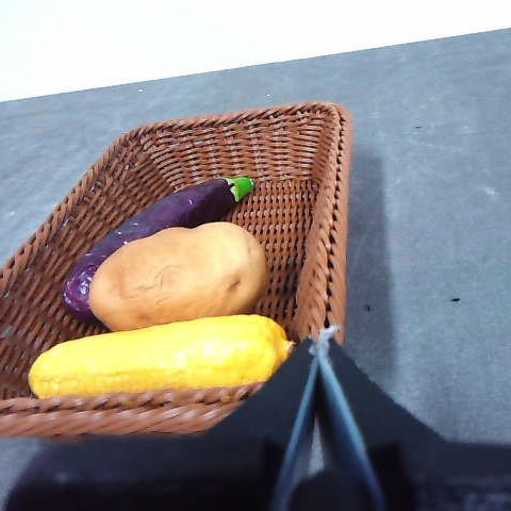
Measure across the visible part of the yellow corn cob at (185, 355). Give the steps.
Physical size: about 12.6 cm
Endpoints: (31, 367), (290, 347)
Size in the image = sqrt((290 - 31)^2 + (367 - 347)^2) = 260 px
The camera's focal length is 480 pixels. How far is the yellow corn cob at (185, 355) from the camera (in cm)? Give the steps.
Depth = focal length * physical size / size in the image = 480 * 12.6 / 260 = 23.3 cm
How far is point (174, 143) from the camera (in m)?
0.407
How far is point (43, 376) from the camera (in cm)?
22.8
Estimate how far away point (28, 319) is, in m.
0.265
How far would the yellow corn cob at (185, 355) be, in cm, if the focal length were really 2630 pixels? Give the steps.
Depth = focal length * physical size / size in the image = 2630 * 12.6 / 260 = 127.5 cm
